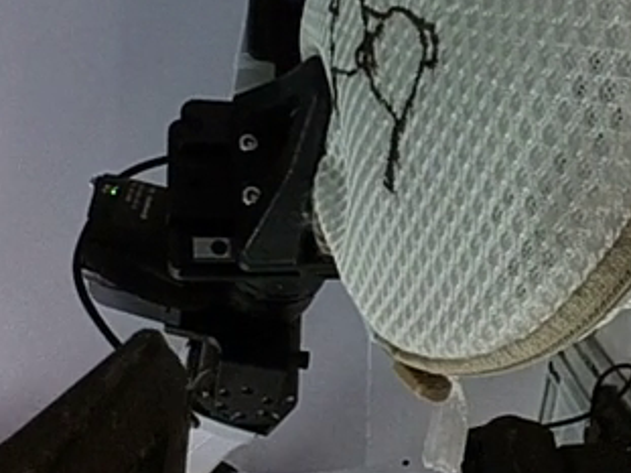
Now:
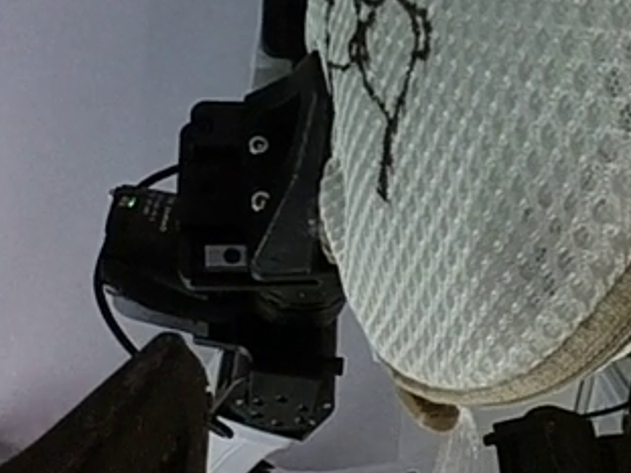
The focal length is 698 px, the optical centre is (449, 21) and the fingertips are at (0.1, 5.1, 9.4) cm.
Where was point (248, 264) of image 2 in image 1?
[236, 256]
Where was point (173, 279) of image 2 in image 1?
[160, 268]
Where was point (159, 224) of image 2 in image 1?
[140, 212]
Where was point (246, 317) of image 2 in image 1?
[218, 308]
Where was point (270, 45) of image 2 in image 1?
[255, 48]
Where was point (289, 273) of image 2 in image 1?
[276, 263]
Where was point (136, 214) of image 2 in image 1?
[119, 201]
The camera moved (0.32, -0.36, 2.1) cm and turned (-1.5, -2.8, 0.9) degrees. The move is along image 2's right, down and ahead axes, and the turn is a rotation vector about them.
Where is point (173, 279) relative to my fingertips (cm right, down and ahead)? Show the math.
Match in image 1: (160, 268)
Lens distortion: too large to triangulate
Depth by eye ≈ 27.9 cm
Right of the camera ≈ -12.2 cm
Down from the camera ≈ 11.4 cm
From the fingertips = (right, down, depth) − fingertips = (-12.2, 11.4, 27.9) − (0.1, 5.1, 9.4) = (-12.3, 6.3, 18.5) cm
Would closing now pinch that exact spot? no
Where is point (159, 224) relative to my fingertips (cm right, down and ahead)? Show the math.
Match in image 1: (140, 212)
Lens distortion: too large to triangulate
Depth by eye ≈ 28.6 cm
Right of the camera ≈ -13.0 cm
Down from the camera ≈ 9.1 cm
From the fingertips = (right, down, depth) − fingertips = (-13.0, 9.1, 28.6) − (0.1, 5.1, 9.4) = (-13.1, 4.0, 19.2) cm
Would closing now pinch that exact spot? no
